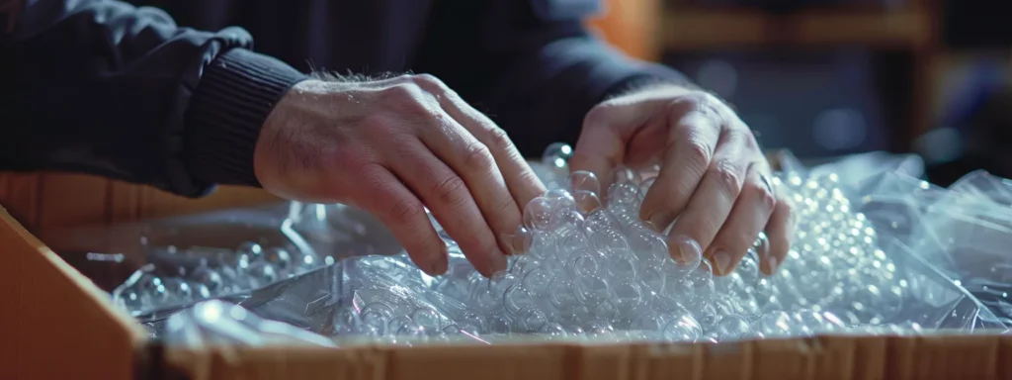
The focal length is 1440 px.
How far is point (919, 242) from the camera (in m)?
0.94
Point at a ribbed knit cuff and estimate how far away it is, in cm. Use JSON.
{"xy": [233, 115], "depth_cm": 86.3}
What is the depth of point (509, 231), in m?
0.81
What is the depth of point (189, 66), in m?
0.88
